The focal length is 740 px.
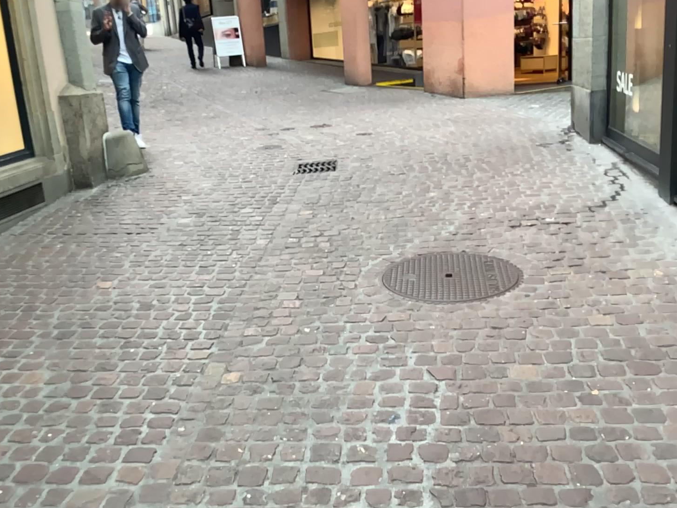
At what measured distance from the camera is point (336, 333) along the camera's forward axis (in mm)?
3309

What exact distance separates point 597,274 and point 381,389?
1.46 metres

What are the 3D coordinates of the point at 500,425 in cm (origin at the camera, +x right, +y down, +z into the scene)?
(54, 57, 251)

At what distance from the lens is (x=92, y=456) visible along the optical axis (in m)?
2.52

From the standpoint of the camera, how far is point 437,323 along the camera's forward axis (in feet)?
10.9

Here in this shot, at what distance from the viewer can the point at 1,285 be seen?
4137 mm

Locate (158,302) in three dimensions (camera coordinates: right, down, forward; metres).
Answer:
(-0.93, 0.25, 3.79)

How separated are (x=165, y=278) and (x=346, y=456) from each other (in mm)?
2043

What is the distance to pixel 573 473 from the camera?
2238 mm

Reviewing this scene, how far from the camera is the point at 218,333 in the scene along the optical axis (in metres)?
3.39

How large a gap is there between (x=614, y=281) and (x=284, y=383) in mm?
1696

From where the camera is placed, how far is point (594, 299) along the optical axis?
134 inches

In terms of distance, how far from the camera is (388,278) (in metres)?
3.91

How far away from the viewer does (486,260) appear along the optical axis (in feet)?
13.2

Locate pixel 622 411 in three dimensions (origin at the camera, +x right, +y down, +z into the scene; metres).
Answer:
(0.94, 0.52, 2.53)

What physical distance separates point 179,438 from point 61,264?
2.24 m

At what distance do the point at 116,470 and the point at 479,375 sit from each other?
136cm
